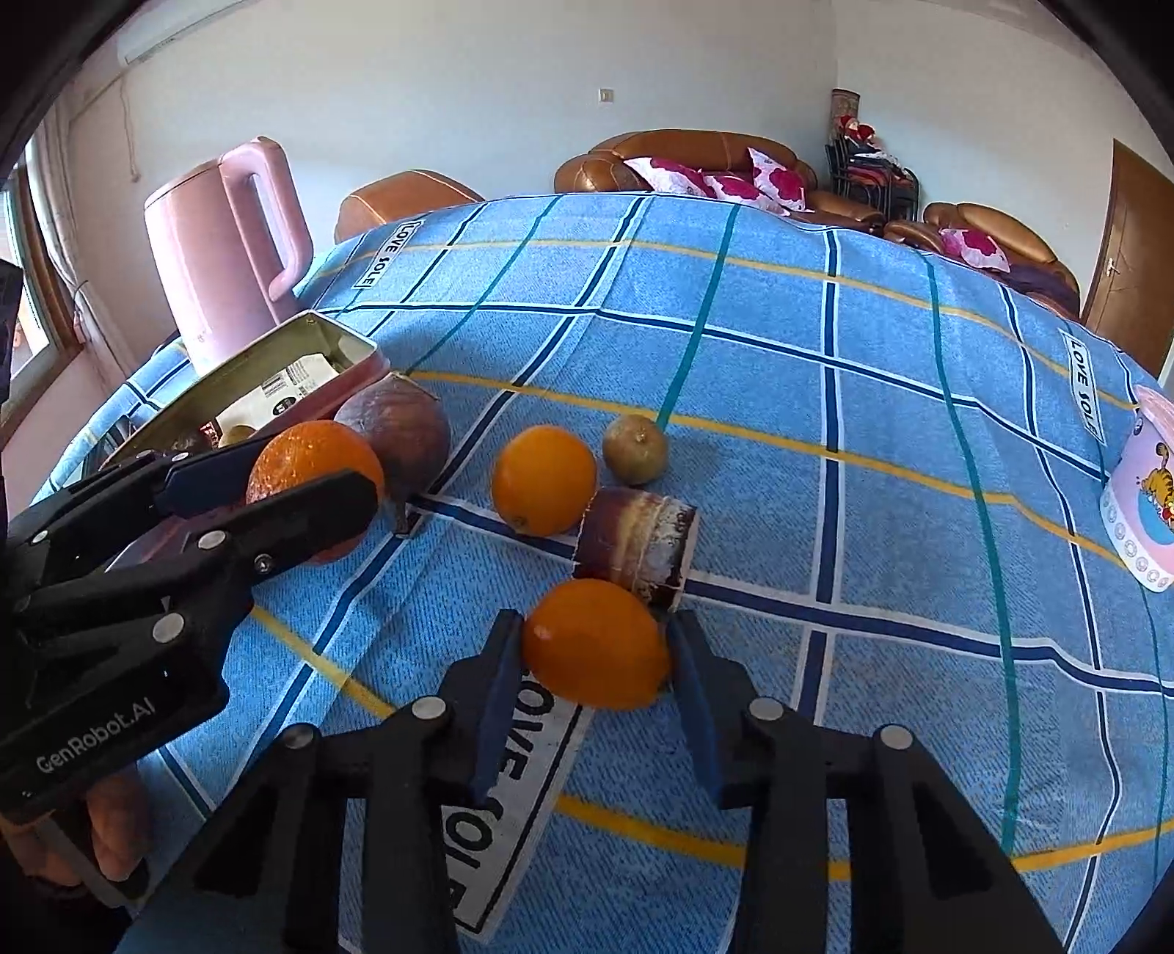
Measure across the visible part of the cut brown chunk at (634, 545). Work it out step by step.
True size ~ 3.1 cm
Edges: (580, 532), (690, 559)
Size in pixels = sqrt((690 - 580)**2 + (559 - 532)**2) = 113 px
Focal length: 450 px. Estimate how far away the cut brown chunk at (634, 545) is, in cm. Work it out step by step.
Depth = focal length * true size / size in pixels = 450 * 3.1 / 113 = 12.3 cm
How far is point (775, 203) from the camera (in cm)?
193.9
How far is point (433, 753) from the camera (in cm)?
6.7
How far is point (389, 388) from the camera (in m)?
0.16
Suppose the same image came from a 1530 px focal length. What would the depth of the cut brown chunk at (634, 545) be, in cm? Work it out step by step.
Depth = focal length * true size / size in pixels = 1530 * 3.1 / 113 = 42.0 cm
